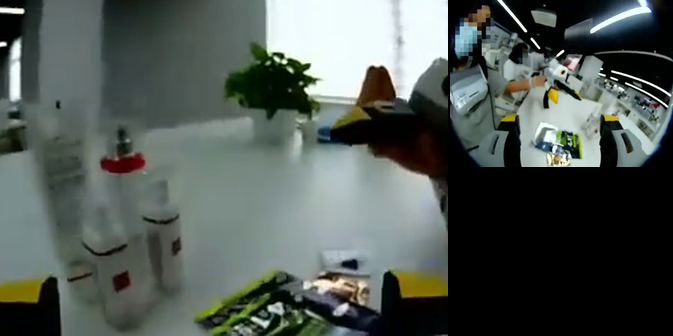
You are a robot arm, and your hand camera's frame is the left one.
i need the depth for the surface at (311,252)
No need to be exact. 0.3 meters.
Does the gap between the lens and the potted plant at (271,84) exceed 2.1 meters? No.
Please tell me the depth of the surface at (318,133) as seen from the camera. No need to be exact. 1.1 meters.
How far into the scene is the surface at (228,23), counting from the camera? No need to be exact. 2.6 meters.
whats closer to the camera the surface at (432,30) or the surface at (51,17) The surface at (432,30).
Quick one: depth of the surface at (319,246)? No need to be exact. 0.4 meters.
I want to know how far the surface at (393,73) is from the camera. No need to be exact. 2.0 meters.
